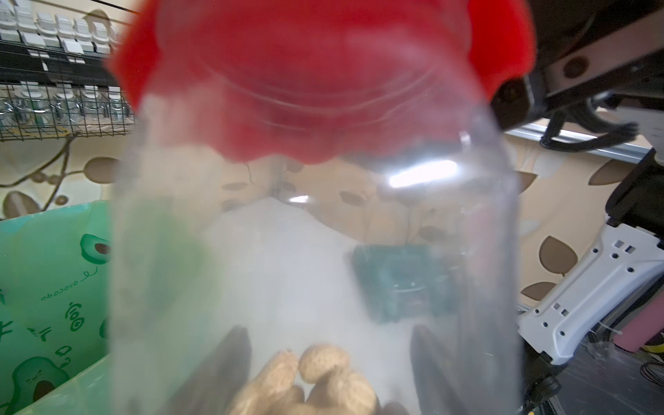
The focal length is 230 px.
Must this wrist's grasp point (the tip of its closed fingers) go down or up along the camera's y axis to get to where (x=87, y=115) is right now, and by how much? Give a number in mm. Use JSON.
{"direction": "up", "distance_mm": 158}

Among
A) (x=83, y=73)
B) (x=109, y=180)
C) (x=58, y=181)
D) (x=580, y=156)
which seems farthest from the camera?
(x=580, y=156)

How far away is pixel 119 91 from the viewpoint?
0.30 metres

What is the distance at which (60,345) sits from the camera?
11.00 inches

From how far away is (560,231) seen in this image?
0.56 metres

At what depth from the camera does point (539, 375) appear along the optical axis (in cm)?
33.4

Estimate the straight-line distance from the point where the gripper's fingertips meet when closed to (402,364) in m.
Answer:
0.10

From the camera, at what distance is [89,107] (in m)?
0.29

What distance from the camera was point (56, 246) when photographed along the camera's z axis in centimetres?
25.7

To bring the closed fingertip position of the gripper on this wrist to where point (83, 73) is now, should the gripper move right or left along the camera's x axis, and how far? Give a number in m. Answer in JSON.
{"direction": "left", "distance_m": 0.283}

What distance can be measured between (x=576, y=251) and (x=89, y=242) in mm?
927

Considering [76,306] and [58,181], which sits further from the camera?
[58,181]

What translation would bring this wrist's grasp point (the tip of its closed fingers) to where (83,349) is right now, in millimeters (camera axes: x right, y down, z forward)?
(-323, 123, 205)

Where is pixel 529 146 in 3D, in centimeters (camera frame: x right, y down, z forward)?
(45.5, -13.1, 53.1)

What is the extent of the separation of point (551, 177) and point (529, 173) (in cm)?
4.1

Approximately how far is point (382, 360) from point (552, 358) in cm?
42.1

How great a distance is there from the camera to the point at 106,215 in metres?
0.28

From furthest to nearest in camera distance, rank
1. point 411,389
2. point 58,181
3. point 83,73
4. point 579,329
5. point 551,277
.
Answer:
1. point 551,277
2. point 58,181
3. point 579,329
4. point 83,73
5. point 411,389

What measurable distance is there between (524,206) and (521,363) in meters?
0.36

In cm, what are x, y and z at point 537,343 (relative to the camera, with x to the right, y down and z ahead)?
(30.4, 18.8, 34.0)

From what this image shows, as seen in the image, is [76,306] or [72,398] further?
[76,306]

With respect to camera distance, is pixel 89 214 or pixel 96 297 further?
pixel 96 297

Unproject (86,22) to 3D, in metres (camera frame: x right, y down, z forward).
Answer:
(-0.259, -0.183, 0.244)

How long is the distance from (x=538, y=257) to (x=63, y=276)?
91.1 cm

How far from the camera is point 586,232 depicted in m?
0.53

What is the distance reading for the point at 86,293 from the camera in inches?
11.57

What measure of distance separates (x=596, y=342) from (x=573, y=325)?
39.7 cm
